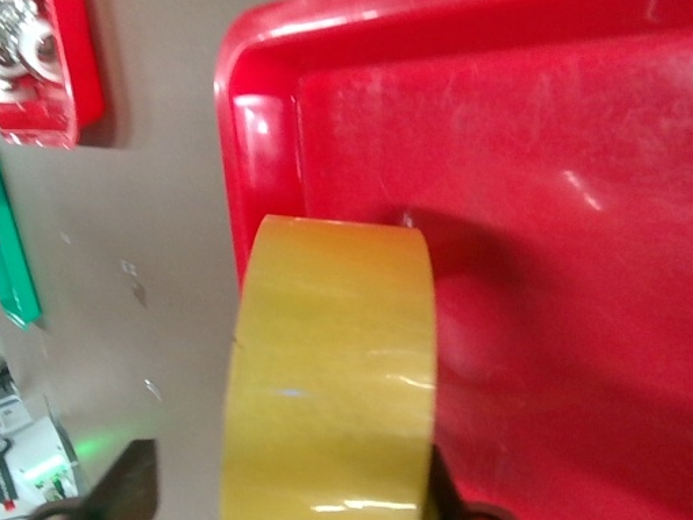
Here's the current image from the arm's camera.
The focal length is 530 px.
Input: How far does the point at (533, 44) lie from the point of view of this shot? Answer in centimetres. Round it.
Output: 15
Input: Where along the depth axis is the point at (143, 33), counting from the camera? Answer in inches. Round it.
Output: 13
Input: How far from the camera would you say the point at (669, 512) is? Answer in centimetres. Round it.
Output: 16
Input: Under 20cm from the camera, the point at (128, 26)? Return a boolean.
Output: false
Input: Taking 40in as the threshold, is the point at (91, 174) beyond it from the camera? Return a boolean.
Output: false
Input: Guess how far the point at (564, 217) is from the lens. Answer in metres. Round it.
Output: 0.16
